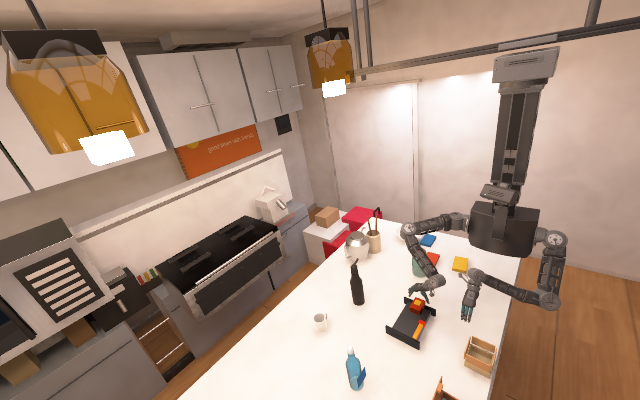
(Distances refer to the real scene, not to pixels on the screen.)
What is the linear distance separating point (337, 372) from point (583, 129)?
3.072 meters

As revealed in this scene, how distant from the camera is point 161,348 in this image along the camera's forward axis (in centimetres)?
298.3

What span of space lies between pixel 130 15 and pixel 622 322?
4917mm

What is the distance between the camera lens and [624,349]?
2.178 metres

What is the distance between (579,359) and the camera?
2.170 meters

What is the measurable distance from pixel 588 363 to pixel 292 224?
10.155 ft

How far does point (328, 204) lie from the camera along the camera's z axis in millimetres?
5260

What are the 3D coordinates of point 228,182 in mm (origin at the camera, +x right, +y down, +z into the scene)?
(-1054, -202, 3008)

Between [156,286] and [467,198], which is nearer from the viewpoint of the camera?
[156,286]

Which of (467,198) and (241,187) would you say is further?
(467,198)

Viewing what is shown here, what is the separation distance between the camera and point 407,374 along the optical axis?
4.782 feet

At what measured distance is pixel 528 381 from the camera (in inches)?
82.41

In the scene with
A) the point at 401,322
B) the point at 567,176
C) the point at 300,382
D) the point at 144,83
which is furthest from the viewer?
the point at 567,176

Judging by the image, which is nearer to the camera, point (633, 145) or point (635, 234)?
point (633, 145)

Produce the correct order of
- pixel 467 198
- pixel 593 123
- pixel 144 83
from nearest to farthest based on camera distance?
1. pixel 144 83
2. pixel 593 123
3. pixel 467 198

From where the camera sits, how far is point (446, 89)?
305.4cm

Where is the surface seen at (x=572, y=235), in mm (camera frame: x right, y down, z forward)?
(2794, 393, 2890)

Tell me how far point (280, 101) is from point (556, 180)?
3.179 metres

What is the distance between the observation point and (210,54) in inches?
97.55

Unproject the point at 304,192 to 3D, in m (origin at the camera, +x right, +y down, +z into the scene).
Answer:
(-0.310, -0.150, 5.230)

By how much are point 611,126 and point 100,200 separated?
5.059 metres

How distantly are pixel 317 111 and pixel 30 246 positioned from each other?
12.281ft

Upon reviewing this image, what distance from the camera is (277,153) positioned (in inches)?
136.89
